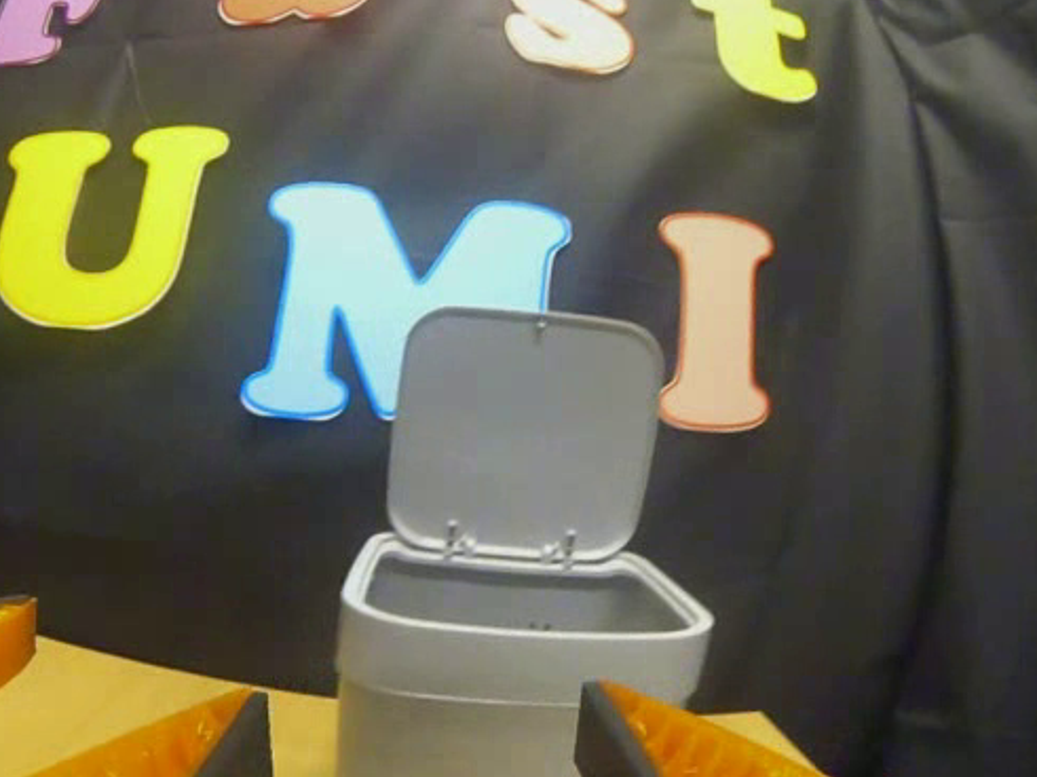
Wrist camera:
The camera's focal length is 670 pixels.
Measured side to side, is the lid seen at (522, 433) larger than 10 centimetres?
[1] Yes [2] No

[1] Yes

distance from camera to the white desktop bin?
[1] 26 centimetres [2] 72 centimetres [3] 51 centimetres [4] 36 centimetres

[3] 51 centimetres

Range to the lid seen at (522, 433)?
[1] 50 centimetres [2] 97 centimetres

[1] 50 centimetres

